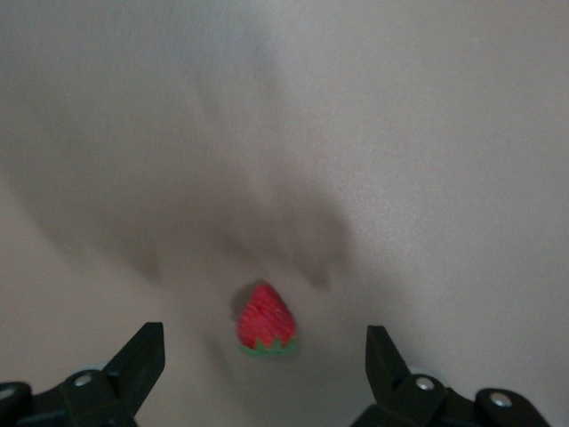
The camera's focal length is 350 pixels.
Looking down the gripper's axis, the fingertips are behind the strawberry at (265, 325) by 22 mm.
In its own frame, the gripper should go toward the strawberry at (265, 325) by 2 mm to the left and 2 mm up.
